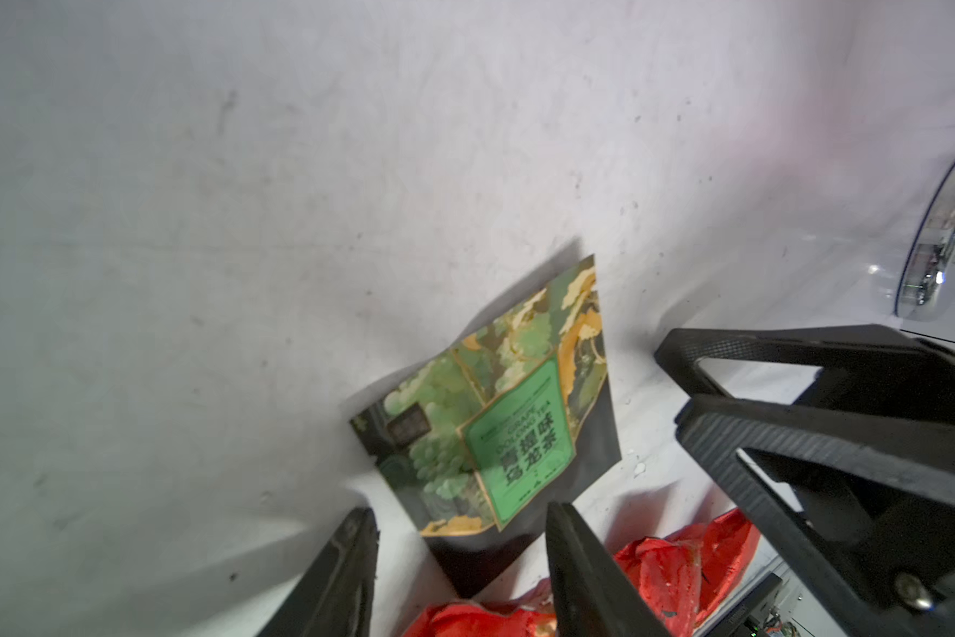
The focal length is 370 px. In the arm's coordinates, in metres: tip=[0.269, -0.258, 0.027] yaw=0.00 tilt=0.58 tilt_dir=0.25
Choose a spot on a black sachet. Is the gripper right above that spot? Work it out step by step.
Black sachet: pixel (493, 435)
Where the gripper would land: (433, 495)
Gap right in the image ≈ 0.020 m
Gap up in the image ≈ 0.011 m
Image right, in the arm's axes = (cos(yaw), sin(yaw)) = (cos(0.00), sin(0.00)) = (1.000, 0.000)
Image up, in the arm's axes = (-sin(yaw), cos(yaw)) = (0.000, 1.000)
Move = gap right × image right + gap up × image up = 0.020 × (1.000, 0.000) + 0.011 × (0.000, 1.000) = (0.020, 0.011) m
Target = tip + move = (0.269, -0.258) + (0.020, 0.011) = (0.289, -0.247) m
Distance to move = √(0.020² + 0.011²) = 0.023 m
Lined up (within 0.02 m)? 0.023 ≥ 0.02, so no
